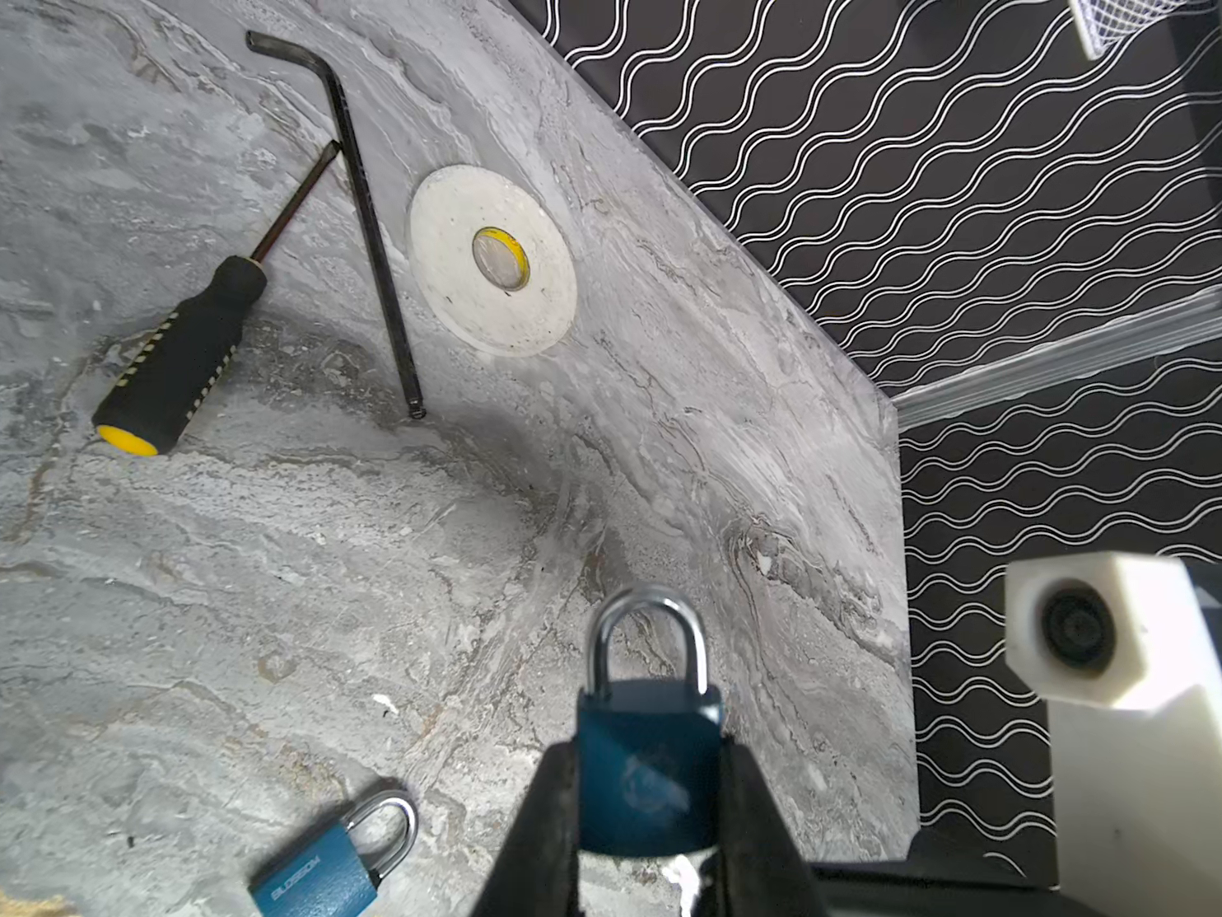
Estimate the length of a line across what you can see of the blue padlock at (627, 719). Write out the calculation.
Actual size ≈ 2.4 cm
Opposite edges: (576, 717), (721, 725)
Size in pixels = √((721 − 576)² + (725 − 717)²) = 145 px
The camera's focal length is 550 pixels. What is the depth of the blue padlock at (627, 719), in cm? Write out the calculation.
Distance = focal length × actual size / size in pixels = 550 × 2.4 / 145 = 9.1 cm
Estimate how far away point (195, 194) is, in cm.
25.9
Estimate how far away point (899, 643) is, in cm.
65.2
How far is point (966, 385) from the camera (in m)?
0.78
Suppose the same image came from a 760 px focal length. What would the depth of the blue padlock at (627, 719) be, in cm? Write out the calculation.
Distance = focal length × actual size / size in pixels = 760 × 2.4 / 145 = 12.6 cm
